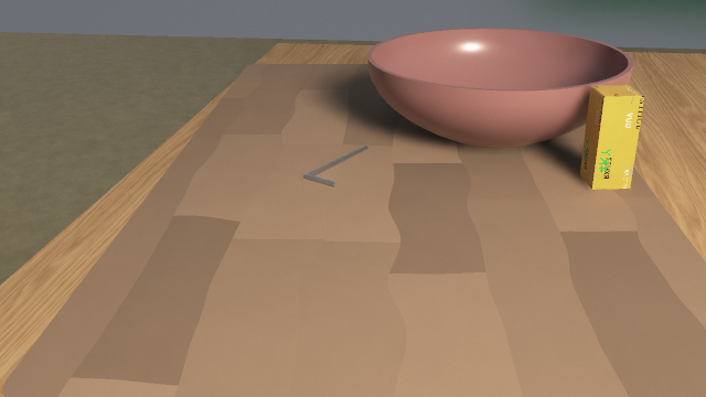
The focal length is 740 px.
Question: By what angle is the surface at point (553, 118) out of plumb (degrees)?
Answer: 29

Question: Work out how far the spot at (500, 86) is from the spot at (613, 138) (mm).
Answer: 223

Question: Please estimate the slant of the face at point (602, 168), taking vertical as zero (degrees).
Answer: 0

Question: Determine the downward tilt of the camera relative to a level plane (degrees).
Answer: 25

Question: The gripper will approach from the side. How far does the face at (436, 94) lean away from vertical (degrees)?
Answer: 6

